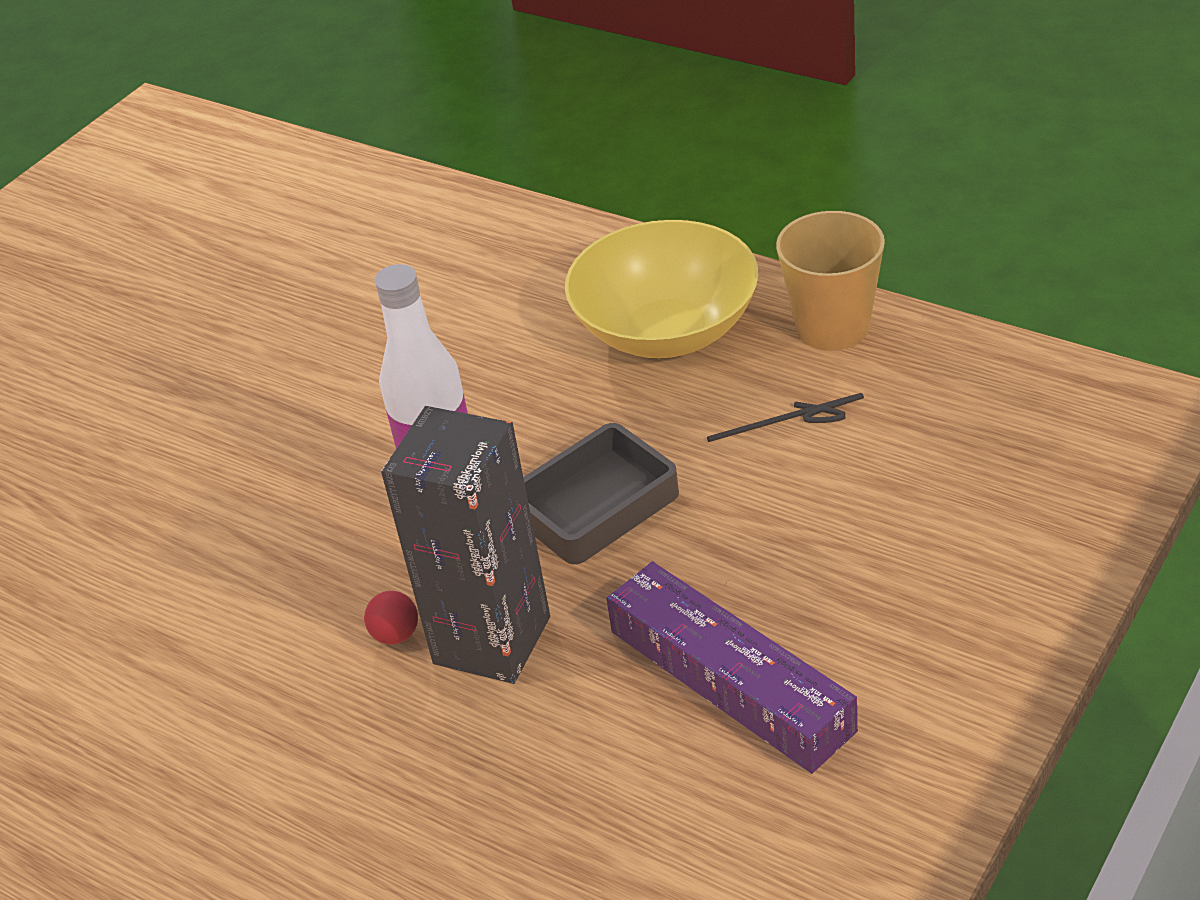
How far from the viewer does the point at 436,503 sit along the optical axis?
1.182m

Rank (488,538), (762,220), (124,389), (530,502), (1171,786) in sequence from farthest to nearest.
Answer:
(762,220) → (124,389) → (530,502) → (488,538) → (1171,786)

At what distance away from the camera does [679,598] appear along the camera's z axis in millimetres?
1283

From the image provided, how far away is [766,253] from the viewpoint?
2.696 metres

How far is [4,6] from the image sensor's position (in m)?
3.556

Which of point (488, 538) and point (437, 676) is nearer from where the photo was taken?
point (488, 538)

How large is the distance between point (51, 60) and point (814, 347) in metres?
2.304

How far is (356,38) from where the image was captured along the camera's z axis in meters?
3.307

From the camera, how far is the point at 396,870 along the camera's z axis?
1.188 m

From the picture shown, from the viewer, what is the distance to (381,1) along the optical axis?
3399 millimetres

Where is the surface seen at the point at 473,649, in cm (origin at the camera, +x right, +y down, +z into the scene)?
(-9.0, 14.3, 128.2)

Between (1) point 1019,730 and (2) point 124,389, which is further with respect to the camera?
(2) point 124,389

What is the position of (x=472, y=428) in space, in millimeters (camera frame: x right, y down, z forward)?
(-85, -14, 1202)

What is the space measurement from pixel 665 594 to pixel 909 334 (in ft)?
1.249

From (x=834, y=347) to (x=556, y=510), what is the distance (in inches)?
11.37

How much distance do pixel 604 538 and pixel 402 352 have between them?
0.703 ft

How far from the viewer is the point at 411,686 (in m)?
1.303
